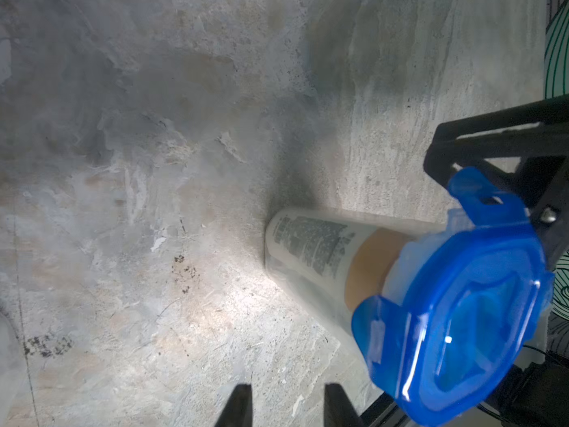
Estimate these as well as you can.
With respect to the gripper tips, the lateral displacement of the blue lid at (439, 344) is 0.06m right.
